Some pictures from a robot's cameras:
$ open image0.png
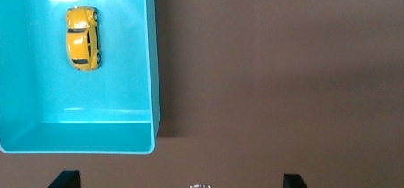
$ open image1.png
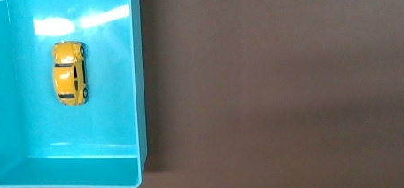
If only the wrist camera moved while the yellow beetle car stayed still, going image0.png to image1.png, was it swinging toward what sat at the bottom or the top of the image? the top
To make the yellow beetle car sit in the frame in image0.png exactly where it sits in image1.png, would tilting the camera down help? no
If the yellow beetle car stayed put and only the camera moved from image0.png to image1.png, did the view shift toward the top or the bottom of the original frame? the top
